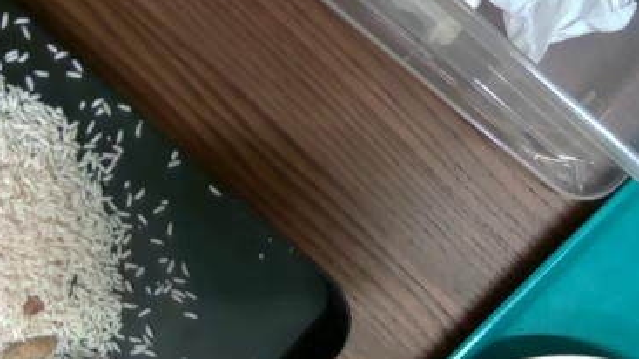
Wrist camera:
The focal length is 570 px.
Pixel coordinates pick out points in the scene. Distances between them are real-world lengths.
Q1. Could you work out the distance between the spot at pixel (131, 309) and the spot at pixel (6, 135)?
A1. roughly 103 millimeters

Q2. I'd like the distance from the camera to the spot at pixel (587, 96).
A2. roughly 269 millimeters

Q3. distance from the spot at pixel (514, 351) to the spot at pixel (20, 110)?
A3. roughly 271 millimeters

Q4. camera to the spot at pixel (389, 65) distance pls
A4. roughly 278 millimeters

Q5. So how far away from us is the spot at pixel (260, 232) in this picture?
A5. roughly 281 millimeters

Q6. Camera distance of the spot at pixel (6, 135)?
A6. roughly 278 millimeters

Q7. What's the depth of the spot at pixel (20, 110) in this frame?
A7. roughly 278 millimeters

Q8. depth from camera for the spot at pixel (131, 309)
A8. roughly 282 millimeters

